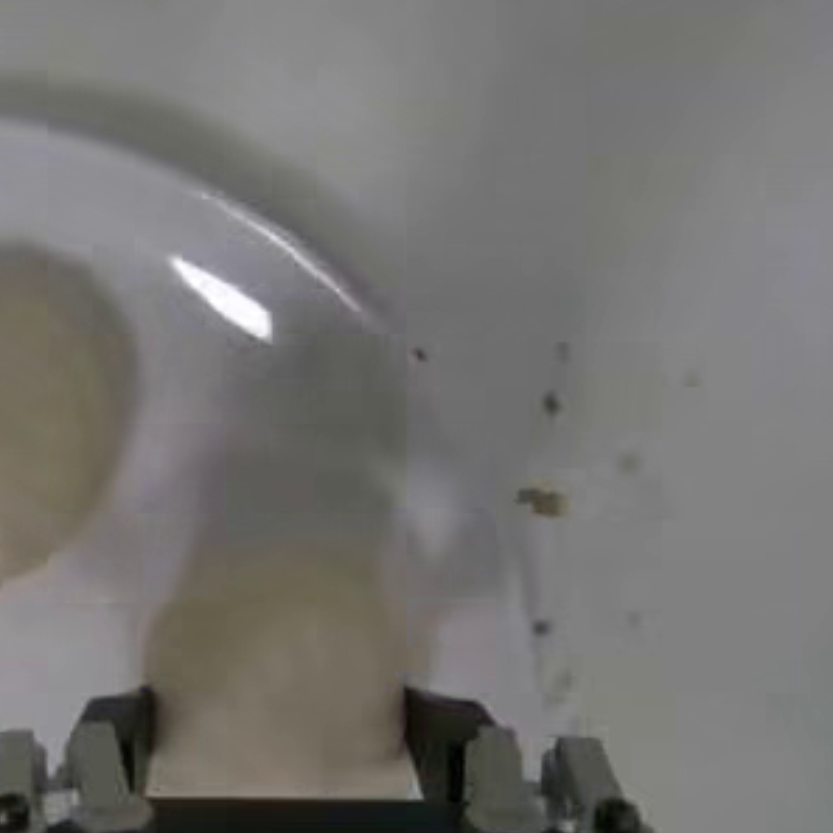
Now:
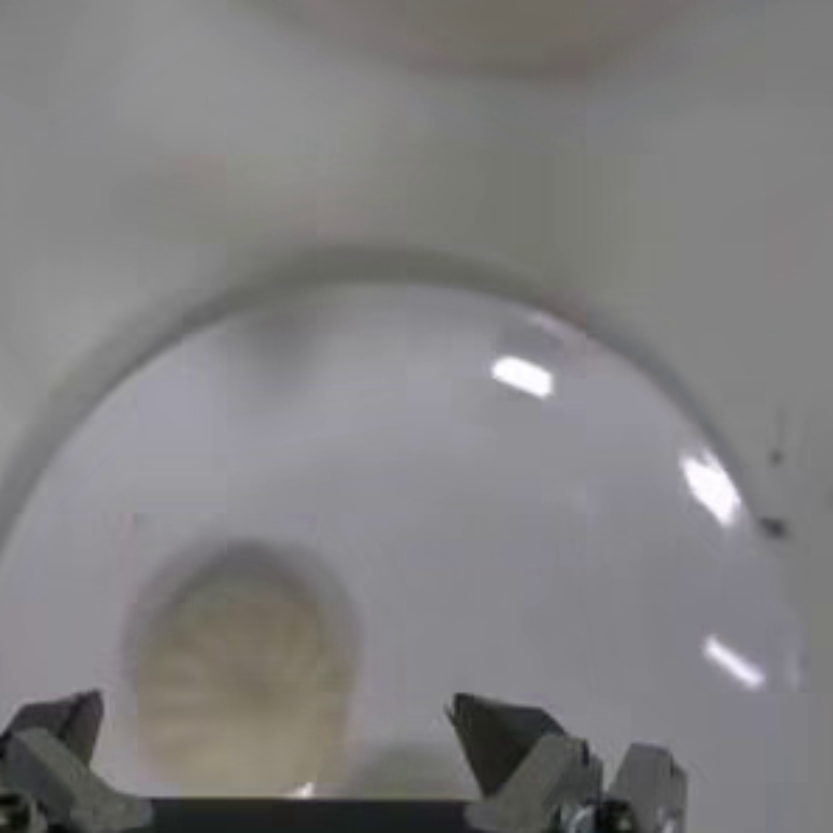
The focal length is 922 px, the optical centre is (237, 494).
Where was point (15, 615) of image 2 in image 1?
out of view
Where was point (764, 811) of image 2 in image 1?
out of view
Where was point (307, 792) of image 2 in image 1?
out of view
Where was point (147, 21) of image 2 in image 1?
out of view
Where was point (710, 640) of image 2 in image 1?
hidden
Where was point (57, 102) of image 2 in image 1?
out of view
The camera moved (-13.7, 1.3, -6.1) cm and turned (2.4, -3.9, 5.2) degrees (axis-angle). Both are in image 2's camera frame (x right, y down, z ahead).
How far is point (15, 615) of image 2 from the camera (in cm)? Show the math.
Match in image 1: out of view, so can't triangulate
Depth by eye ≈ 32.0 cm
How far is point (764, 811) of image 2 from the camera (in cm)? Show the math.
Match in image 1: out of view, so can't triangulate
Depth by eye ≈ 35.3 cm
